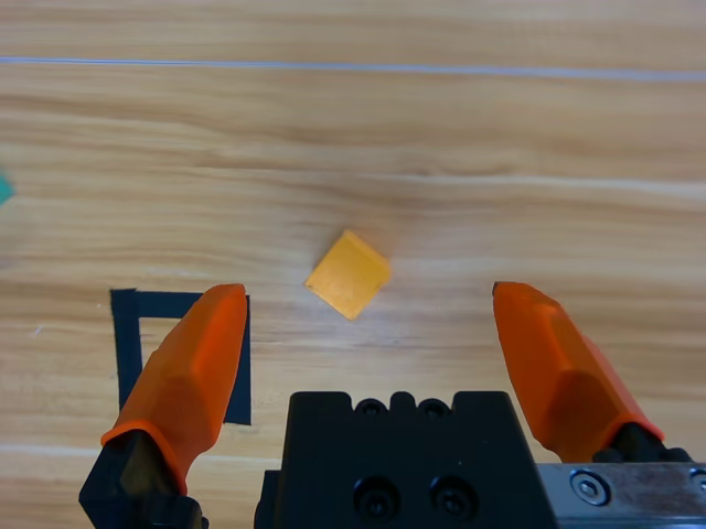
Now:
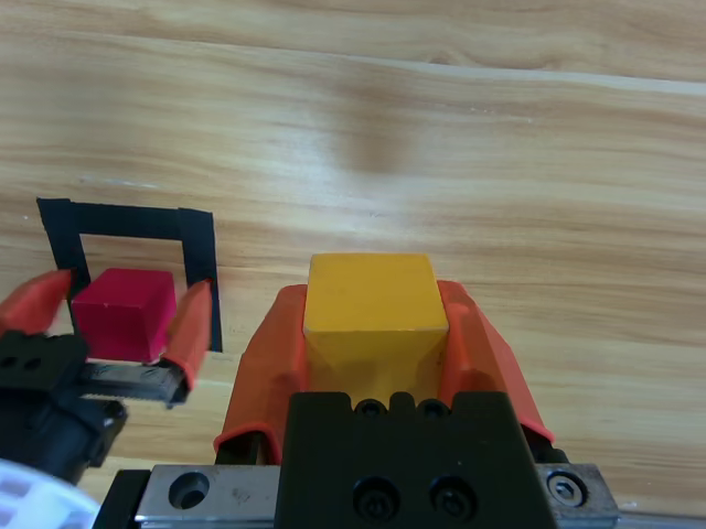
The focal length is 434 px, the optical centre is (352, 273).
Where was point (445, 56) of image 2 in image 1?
[425, 170]
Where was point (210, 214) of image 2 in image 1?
[248, 296]
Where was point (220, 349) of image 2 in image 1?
[248, 423]
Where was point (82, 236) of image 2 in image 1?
[141, 320]
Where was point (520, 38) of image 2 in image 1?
[477, 155]
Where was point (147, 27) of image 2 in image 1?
[212, 161]
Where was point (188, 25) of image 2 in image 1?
[241, 158]
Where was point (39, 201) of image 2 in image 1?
[112, 291]
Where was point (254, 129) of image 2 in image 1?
[285, 228]
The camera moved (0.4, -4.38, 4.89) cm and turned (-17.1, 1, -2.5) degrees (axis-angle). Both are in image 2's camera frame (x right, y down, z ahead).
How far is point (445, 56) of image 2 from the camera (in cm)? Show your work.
Match in image 1: (425, 170)
Lens distortion: small
Without the rotation = (425, 170) rotated by (17.1, -1, 2.5) degrees = (434, 22)
Disparity in y = 22 - 56 = -34 px
Pixels from centre = 22 - 273 = -251 px
Depth = (focal length * move down - pixels from centre * move ahead) / disparity = (434 * (-4.38) - (-251) * 4.89) / (-34) = (-1900.92 - (-1227.39)) / (-34) = -673.53 / (-34) = 19.8 cm
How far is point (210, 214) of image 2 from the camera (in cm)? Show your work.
Match in image 1: (248, 296)
Lens distortion: small
Without the rotation = (248, 296) rotated by (17.1, -1, 2.5) degrees = (238, 159)
Disparity in y = 159 - 214 = -55 px
Pixels from centre = 159 - 273 = -114 px
Depth = (focal length * move down - pixels from centre * move ahead) / disparity = (434 * (-4.38) - (-114) * 4.89) / (-55) = (-1900.92 - (-557.46)) / (-55) = -1343.46 / (-55) = 24.4 cm
